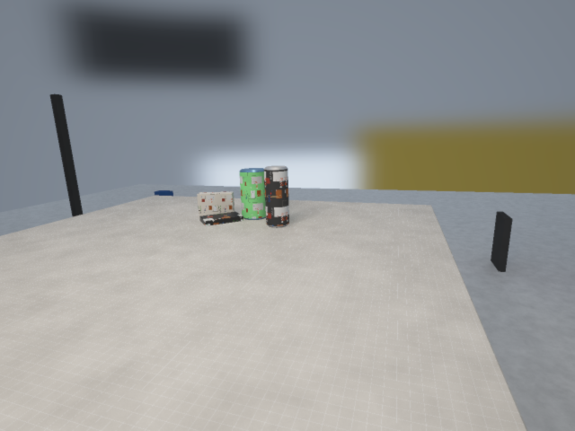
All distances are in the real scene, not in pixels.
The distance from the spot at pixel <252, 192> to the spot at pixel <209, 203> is 136 mm.
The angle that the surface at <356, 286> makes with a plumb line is 90 deg.
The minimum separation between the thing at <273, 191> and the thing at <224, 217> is 71 mm.
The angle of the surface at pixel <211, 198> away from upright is 2 deg.
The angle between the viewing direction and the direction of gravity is 76 deg.
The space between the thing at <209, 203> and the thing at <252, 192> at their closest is 30 mm.
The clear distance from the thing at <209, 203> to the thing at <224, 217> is 7 mm.
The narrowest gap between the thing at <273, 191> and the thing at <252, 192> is 41 mm.
